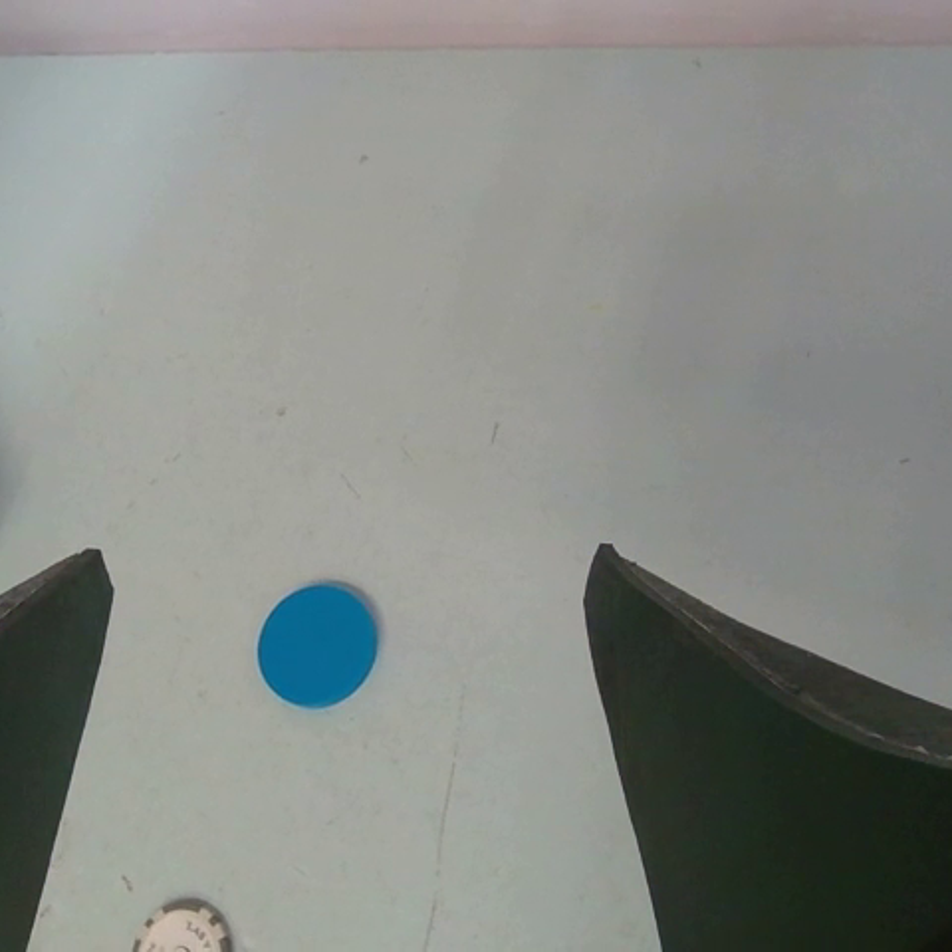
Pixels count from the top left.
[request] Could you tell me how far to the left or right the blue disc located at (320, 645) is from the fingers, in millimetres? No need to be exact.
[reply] Left: 11 mm.
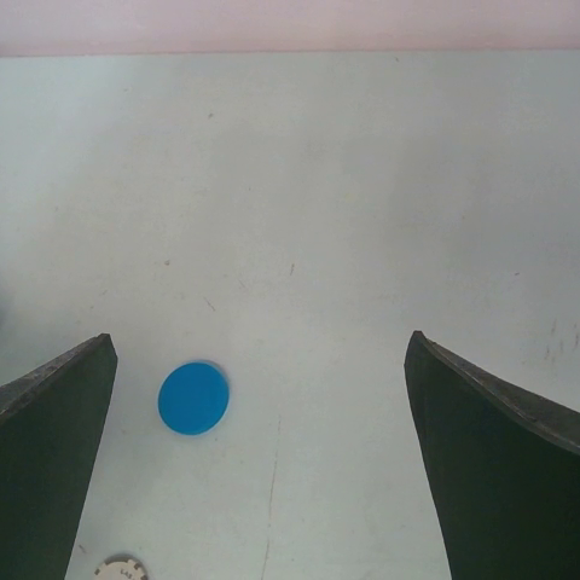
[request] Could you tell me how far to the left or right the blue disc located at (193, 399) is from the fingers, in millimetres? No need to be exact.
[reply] Left: 45 mm.
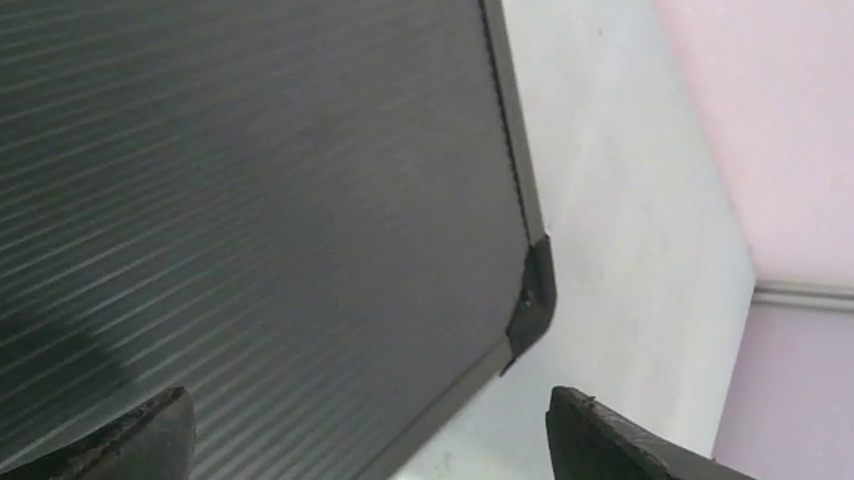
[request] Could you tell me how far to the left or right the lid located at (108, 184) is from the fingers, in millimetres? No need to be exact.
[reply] Left: 57 mm.
